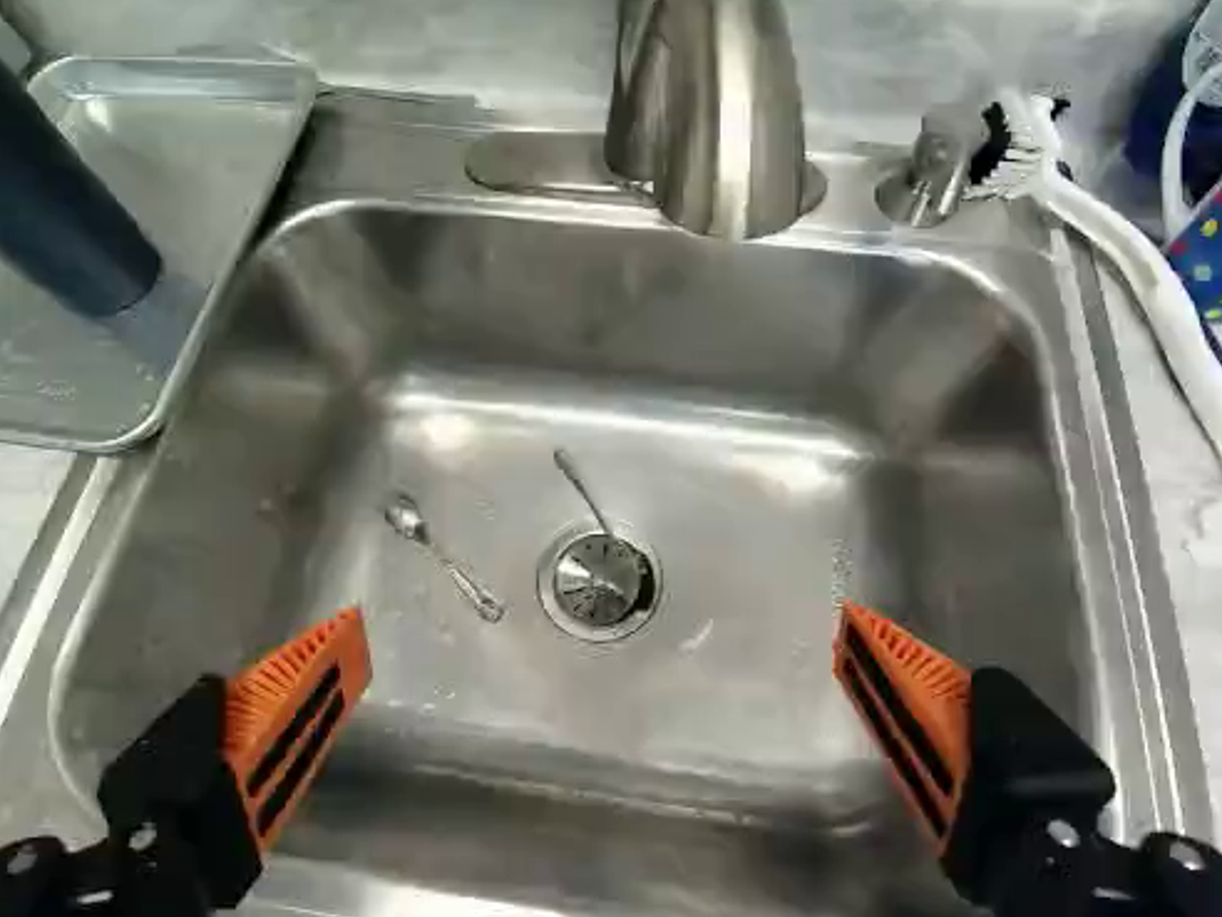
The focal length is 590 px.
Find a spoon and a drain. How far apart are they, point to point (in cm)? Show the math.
Spoon: at (406, 520), depth ≈ 55.2 cm
Drain: at (599, 582), depth ≈ 54.8 cm
Gap across the image ≈ 18.9 cm
Depth gap = 55.2 − 54.8 = 0.4 cm
Distance = √(gap across the image² + depth gap²) = √(18.9² + 0.4²) = 18.9 cm
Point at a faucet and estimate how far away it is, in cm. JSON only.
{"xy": [704, 118], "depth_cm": 18.7}
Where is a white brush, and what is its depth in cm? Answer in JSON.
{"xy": [1029, 172], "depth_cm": 39.3}
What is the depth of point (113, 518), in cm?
34.0
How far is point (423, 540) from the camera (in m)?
0.56
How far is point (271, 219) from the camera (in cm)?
42.4
